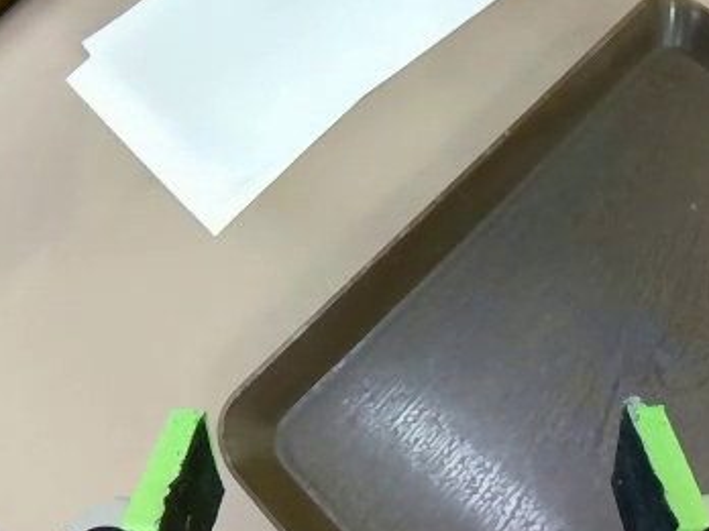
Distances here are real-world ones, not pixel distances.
What distance separates the point at column 437, row 208 from the point at column 371, row 501? Reply in plain English.
Answer: A string stretched from the point at column 437, row 208 to the point at column 371, row 501 would measure 15.9 cm.
Based on this photo, what's the distance between the point at column 626, row 161 and the point at column 418, row 57? Reply in plain English.
Answer: A straight line from the point at column 626, row 161 to the point at column 418, row 57 would be 15.5 cm long.
What distance is the point at column 597, row 86 from the camera at? Reply in plain English.
Answer: Measured from the camera, the point at column 597, row 86 is 41.6 cm away.
